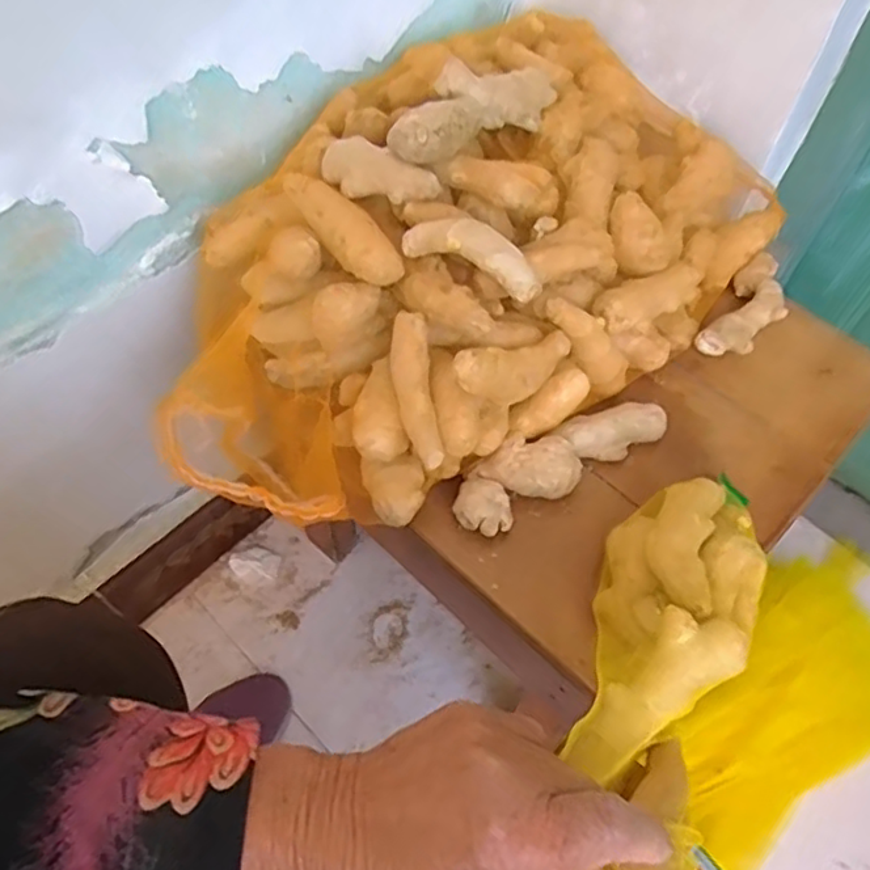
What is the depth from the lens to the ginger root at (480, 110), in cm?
49.6
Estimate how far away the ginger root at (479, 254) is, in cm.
46.2
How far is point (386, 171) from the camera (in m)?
0.464
